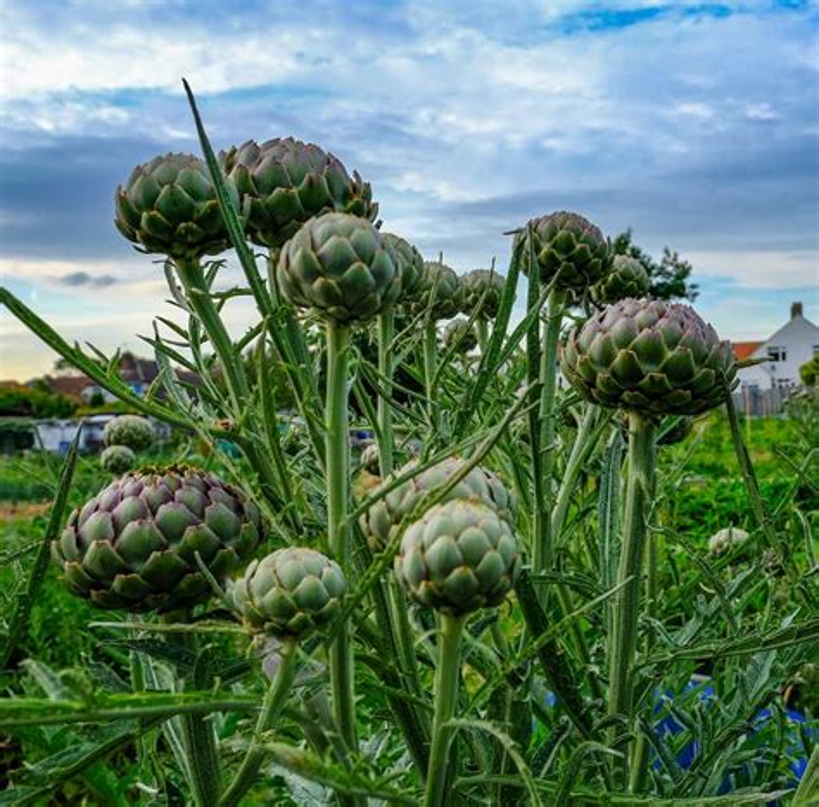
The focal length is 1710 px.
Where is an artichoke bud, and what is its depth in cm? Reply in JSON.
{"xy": [156, 540], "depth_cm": 113.6}
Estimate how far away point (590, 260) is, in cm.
154.9
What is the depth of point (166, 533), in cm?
114.3
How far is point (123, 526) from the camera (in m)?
1.15
